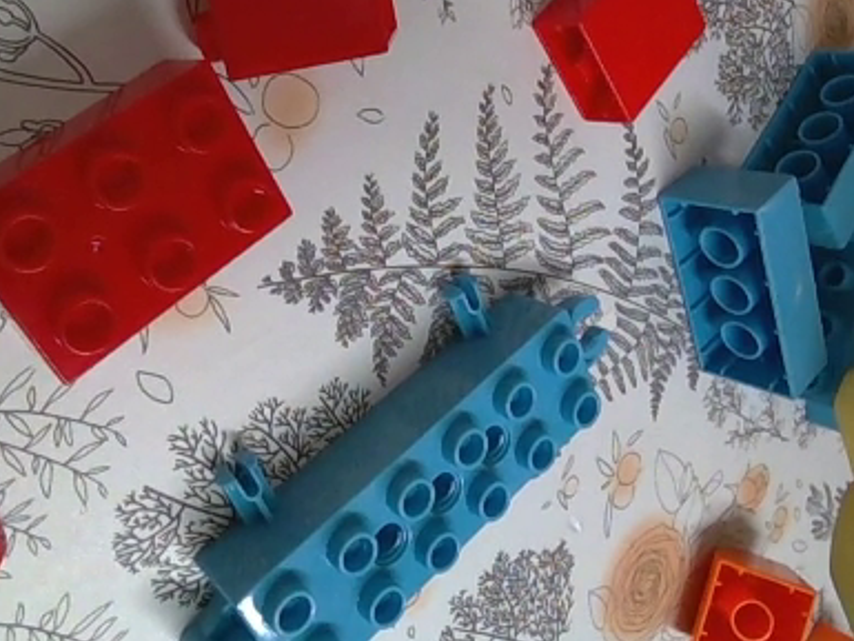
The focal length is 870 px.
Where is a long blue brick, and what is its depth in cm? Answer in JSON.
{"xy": [735, 229], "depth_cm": 23.3}
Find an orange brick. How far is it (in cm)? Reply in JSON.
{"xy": [755, 611], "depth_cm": 27.1}
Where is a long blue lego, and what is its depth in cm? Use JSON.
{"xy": [327, 555], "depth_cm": 16.8}
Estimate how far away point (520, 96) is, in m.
0.209
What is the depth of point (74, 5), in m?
0.146
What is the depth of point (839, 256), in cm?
26.6
